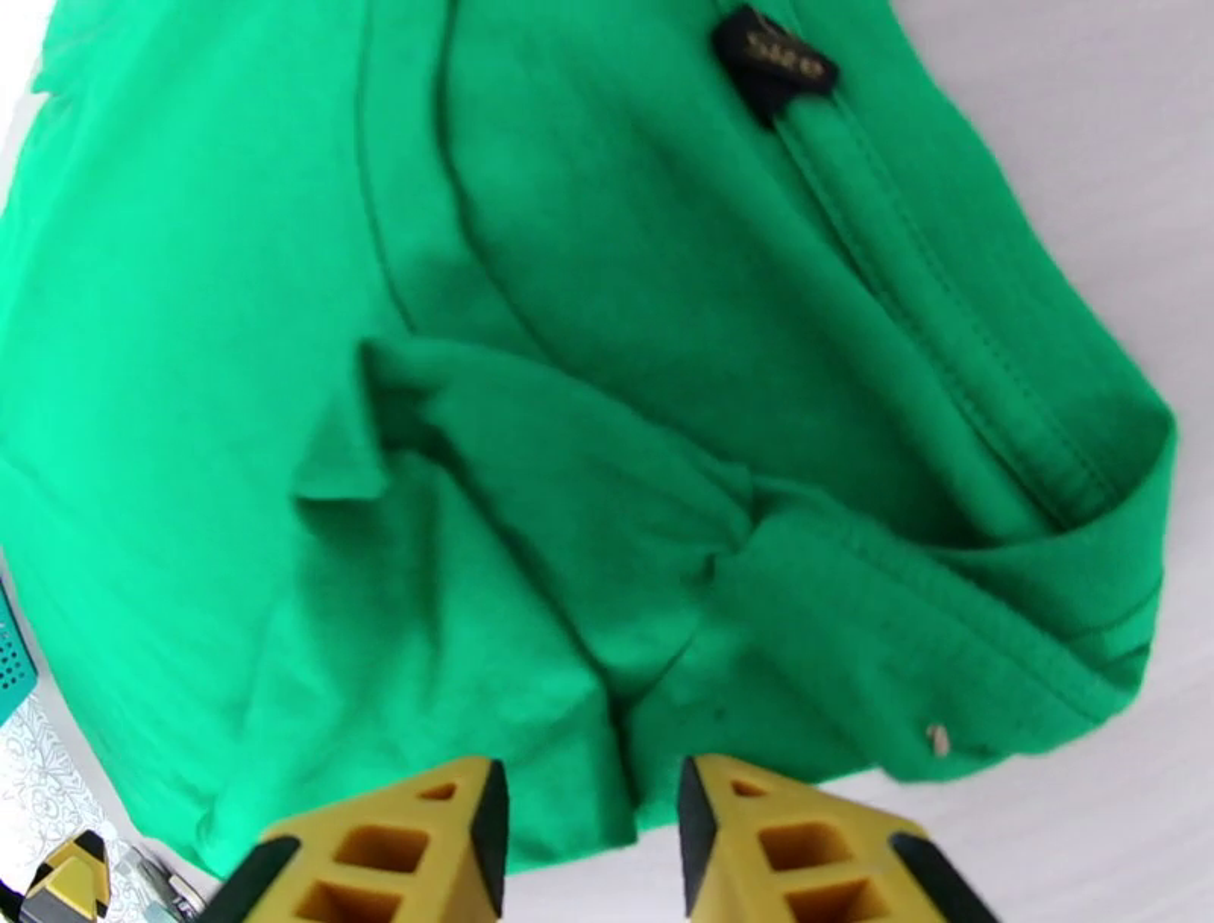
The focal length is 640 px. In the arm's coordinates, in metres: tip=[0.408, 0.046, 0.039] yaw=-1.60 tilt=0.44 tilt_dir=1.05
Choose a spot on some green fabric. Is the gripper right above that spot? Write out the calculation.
Green fabric: pixel (474, 395)
Where the gripper would land: (658, 719)
Error right in the picture ~ -0.030 m
Error up in the picture ~ 0.055 m
Picture right, in the arm's axes = (cos(yaw), sin(yaw)) = (cos(-1.60), sin(-1.60)) = (-0.029, -1.000)
Picture up, in the arm's axes = (-sin(yaw), cos(yaw)) = (1.000, -0.029)
Move = error right * picture right + error up * picture up = -0.030 * (-0.029, -1.000) + 0.055 * (1.000, -0.029) = (0.056, 0.028) m
New position = tip + move = (0.408, 0.046) + (0.056, 0.028) = (0.464, 0.074) m
Length of the move = sqrt(0.056**2 + 0.028**2) = 0.063 m
Lined up (within 0.02 m)? 0.063 >= 0.02, so no
